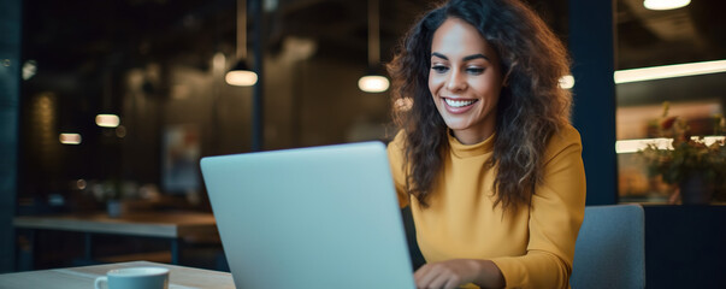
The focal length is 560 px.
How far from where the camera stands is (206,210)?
231 inches

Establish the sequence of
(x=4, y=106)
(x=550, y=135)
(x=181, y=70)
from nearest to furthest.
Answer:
(x=550, y=135)
(x=4, y=106)
(x=181, y=70)

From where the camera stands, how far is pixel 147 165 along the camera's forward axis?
16.3 feet

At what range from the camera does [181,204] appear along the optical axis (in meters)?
5.76

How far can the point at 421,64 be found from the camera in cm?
159

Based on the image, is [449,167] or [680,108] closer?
[449,167]

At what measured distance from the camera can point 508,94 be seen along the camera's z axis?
1.45m

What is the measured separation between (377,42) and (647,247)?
7.00m

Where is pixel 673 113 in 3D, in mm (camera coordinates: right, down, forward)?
(1518, -150, 2750)

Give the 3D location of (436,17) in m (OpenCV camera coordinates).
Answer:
(0.19, -0.33, 1.44)

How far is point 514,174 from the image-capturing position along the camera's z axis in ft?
4.14

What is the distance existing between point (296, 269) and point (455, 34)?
0.77 metres

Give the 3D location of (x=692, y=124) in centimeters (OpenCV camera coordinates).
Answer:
(156, -9, 266)

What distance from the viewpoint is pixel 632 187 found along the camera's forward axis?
2.76m

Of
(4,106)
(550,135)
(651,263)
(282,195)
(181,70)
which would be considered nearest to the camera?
(282,195)

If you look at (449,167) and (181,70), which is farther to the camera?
(181,70)

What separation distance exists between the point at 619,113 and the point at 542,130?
5.16 ft

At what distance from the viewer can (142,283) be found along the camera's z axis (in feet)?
2.71

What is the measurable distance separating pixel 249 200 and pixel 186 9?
531 centimetres

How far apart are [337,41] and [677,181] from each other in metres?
7.08

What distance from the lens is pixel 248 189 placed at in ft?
2.65

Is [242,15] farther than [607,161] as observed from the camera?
Yes

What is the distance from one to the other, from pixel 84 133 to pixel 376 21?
207 inches
